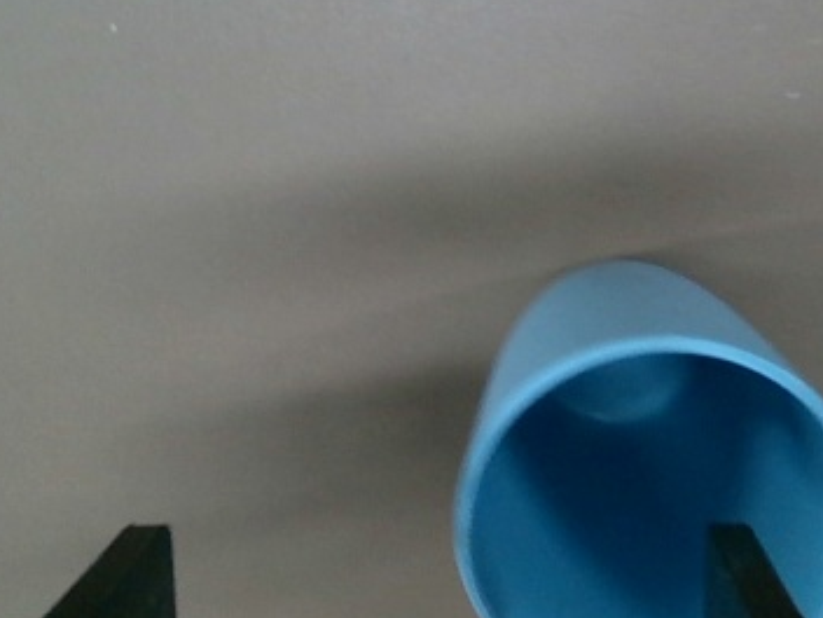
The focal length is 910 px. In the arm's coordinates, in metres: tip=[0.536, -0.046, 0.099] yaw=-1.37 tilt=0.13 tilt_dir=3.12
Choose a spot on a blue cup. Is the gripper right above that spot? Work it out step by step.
Blue cup: at (667, 530)
Going straight down, the gripper lands at: (471, 344)
Gap right in the image ≈ 0.053 m
Gap up in the image ≈ -0.041 m
Image right, in the arm's axes = (cos(yaw), sin(yaw)) = (cos(-1.37), sin(-1.37)) = (0.199, -0.980)
Image up, in the arm's axes = (-sin(yaw), cos(yaw)) = (0.980, 0.199)
Move = gap right · image right + gap up · image up = 0.053 · (0.199, -0.980) + (-0.041) · (0.980, 0.199) = (-0.030, -0.060) m
Goal = tip + move = (0.536, -0.046) + (-0.030, -0.060) = (0.506, -0.106) m
Distance to move = √((-0.030)² + (-0.060)²) = 0.067 m
Lined up (within 0.02 m)? 0.067 ≥ 0.02, so no
